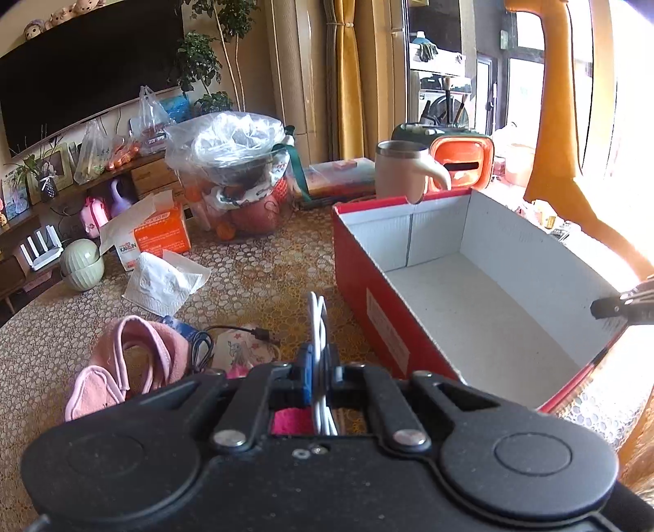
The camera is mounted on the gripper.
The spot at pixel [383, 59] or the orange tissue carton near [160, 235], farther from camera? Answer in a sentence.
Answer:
The spot at pixel [383, 59] is the more distant one.
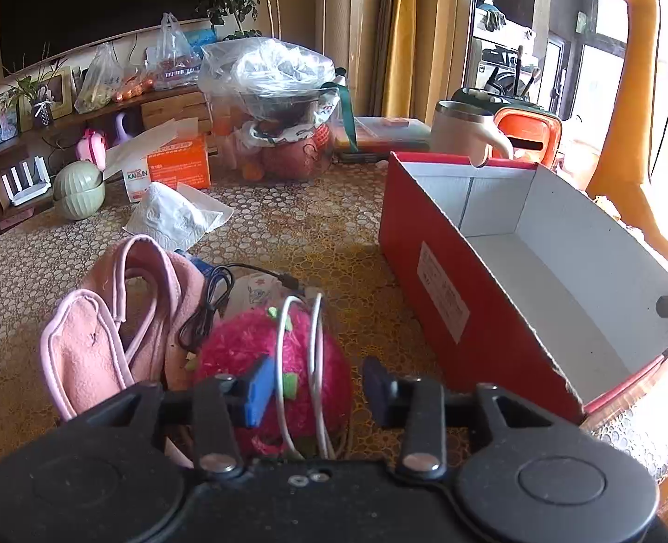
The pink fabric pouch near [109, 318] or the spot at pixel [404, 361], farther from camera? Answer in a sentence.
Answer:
The spot at pixel [404, 361] is the more distant one.
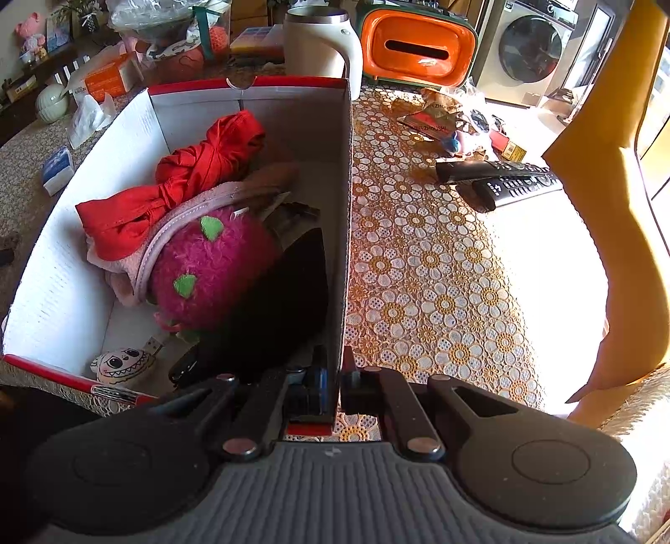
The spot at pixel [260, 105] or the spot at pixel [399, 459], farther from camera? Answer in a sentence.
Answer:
The spot at pixel [260, 105] is the more distant one.
